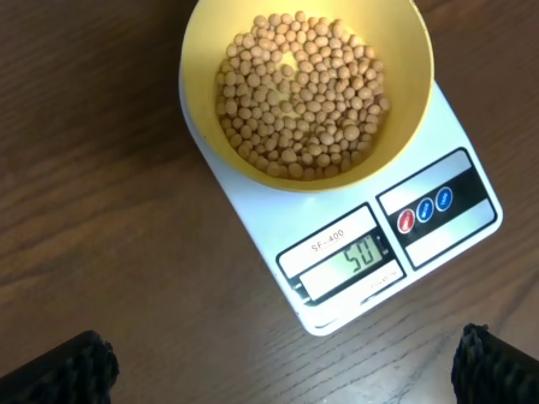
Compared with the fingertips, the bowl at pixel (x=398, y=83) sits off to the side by 6.1 cm right.
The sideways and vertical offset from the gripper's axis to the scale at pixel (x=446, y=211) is 10.3 cm right and 3.5 cm down.
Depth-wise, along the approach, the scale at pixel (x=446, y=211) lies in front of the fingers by 15.7 cm.
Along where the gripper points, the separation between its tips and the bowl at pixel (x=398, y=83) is 15.1 cm.
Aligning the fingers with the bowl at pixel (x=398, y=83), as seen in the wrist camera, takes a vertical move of 4.4 cm up.
